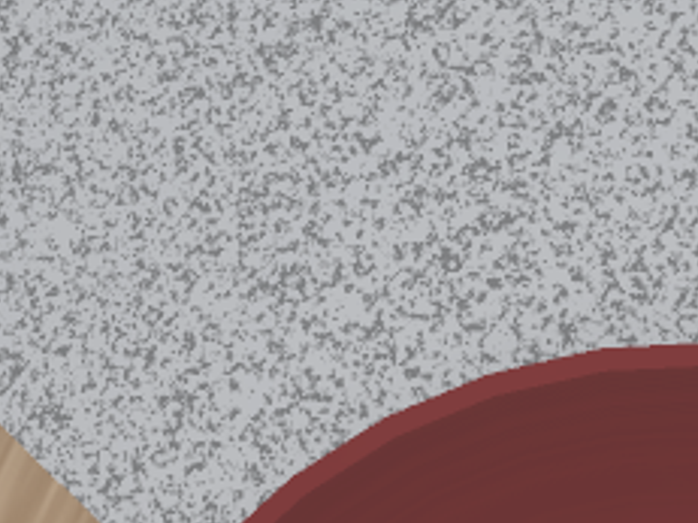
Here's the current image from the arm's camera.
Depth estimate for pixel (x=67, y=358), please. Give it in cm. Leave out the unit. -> 24.2
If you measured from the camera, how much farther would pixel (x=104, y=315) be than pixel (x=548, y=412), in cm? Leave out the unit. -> 6.5
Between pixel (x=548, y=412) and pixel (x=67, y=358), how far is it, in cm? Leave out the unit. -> 10.1
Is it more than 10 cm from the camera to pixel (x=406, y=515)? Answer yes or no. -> yes
